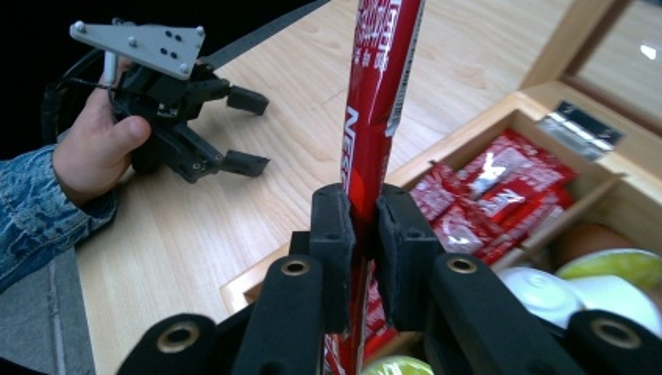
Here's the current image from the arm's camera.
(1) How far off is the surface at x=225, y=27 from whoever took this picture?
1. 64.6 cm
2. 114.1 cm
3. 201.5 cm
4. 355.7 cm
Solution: 2
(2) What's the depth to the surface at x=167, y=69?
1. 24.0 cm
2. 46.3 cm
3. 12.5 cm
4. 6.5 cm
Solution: 1
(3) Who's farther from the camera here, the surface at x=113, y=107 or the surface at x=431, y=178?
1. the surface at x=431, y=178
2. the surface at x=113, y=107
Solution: 2
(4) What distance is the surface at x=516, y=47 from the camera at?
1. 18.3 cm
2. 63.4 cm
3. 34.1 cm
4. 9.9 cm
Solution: 3
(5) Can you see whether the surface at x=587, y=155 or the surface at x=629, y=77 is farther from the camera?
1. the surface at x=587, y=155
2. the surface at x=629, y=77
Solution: 2
